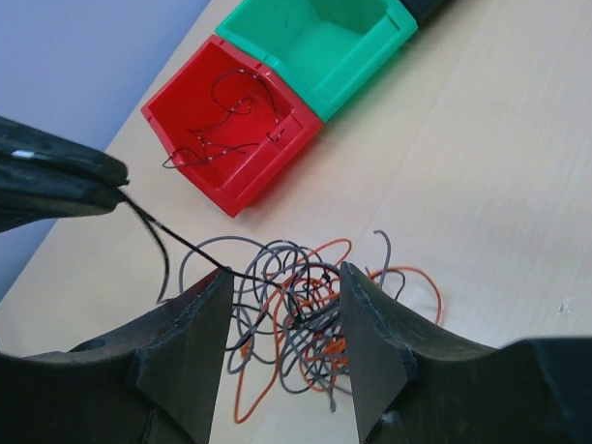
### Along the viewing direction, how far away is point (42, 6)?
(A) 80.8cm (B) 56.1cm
(B) 56.1cm

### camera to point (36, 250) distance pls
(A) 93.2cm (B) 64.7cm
(B) 64.7cm

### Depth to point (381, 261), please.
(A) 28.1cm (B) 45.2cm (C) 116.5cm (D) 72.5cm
(A) 28.1cm

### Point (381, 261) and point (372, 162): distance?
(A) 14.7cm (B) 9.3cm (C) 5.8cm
(B) 9.3cm

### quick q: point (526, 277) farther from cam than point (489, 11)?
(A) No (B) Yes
(A) No

